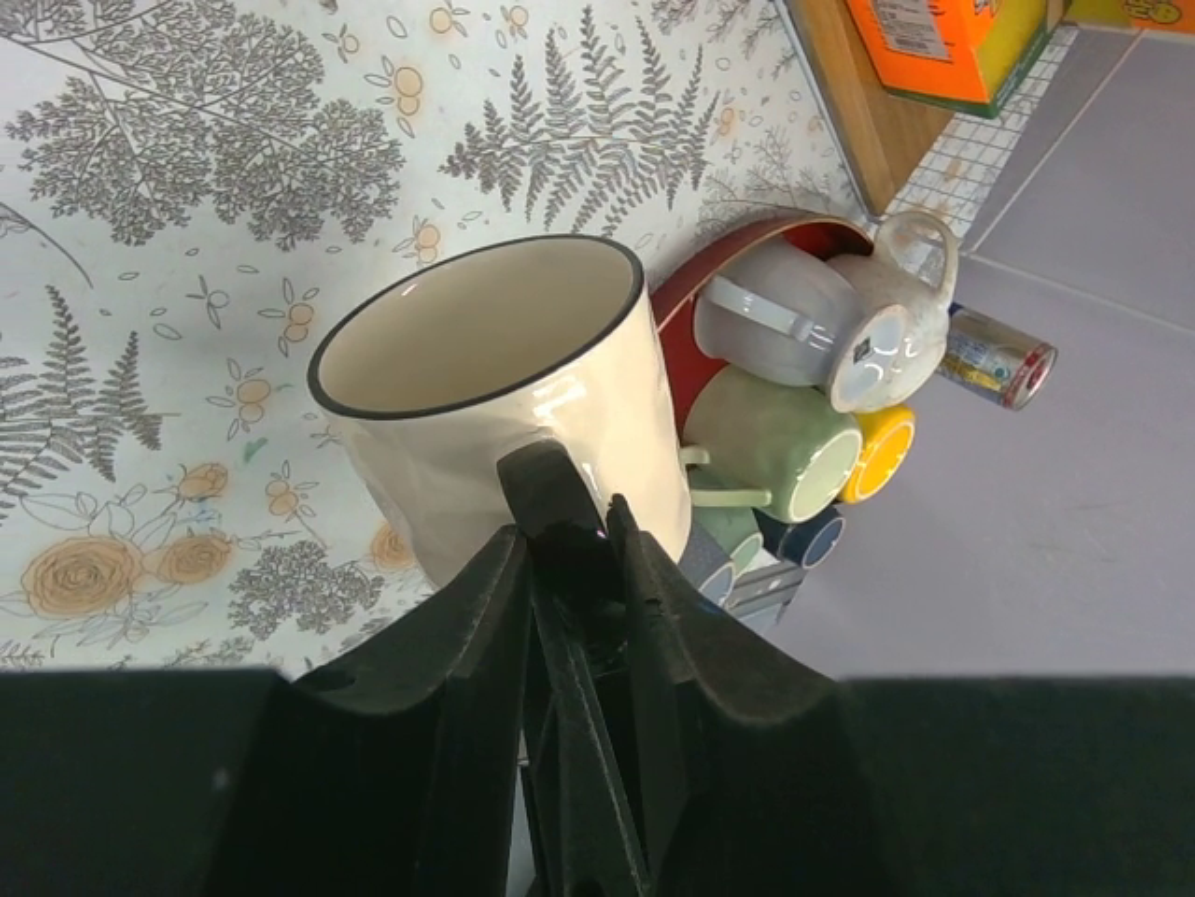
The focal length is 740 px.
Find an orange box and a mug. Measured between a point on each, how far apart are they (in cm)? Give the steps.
Orange box: pixel (956, 55), depth ≈ 34.9 cm
Mug: pixel (773, 438), depth ≈ 45.3 cm
Offset in the image plane ≈ 19.3 cm
Depth offset = 45.3 − 34.9 = 10.4 cm
Distance = √(offset in the image plane² + depth offset²) = √(19.3² + 10.4²) = 21.9 cm
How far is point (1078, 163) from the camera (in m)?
0.603
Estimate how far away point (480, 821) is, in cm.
8.5
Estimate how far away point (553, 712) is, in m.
0.131
